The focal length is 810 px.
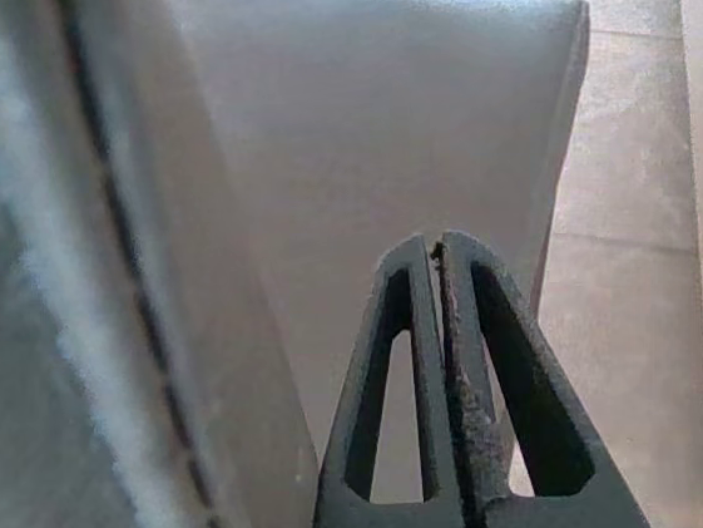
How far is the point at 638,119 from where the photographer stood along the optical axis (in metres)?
1.323

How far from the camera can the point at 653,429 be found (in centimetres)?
89.5

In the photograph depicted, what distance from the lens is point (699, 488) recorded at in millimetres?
836

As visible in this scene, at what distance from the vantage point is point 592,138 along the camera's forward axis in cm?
129.2

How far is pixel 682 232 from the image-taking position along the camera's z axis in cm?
112.3

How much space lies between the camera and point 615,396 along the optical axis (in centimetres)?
93.2

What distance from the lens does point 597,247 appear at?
3.666ft
